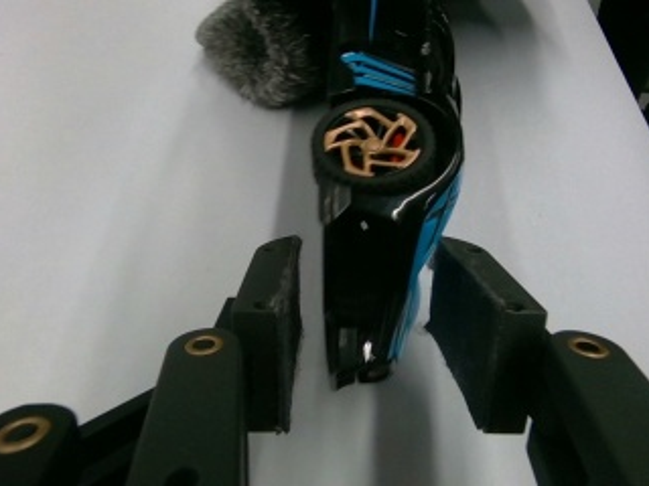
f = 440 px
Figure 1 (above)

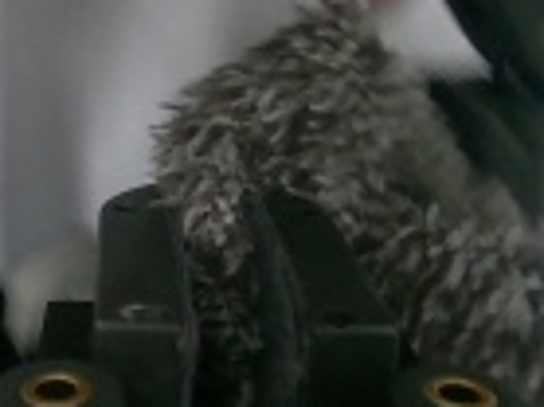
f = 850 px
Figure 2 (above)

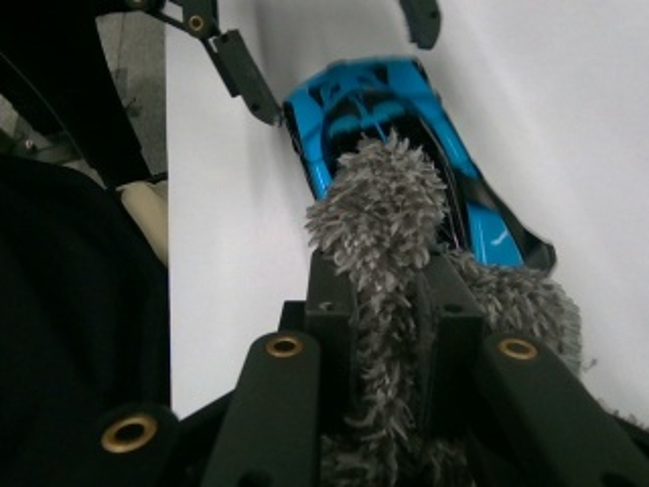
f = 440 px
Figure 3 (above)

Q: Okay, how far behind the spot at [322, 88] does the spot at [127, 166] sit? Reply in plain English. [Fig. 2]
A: The spot at [127, 166] is 69 mm farther back.
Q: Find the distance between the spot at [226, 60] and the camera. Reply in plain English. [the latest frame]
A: Estimated at 173 mm.
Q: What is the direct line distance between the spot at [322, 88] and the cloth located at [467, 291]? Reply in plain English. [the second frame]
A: Estimated: 24 mm.
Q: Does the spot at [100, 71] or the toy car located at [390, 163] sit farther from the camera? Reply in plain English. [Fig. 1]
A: The more distant is the spot at [100, 71].
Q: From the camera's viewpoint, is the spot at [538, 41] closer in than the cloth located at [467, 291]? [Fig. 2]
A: No.
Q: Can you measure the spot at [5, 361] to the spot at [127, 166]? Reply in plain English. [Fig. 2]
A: Best guess: 54 mm.
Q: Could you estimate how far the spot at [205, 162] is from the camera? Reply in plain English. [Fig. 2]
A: That's 87 mm.
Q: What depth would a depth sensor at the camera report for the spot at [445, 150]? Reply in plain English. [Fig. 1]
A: Around 73 mm.
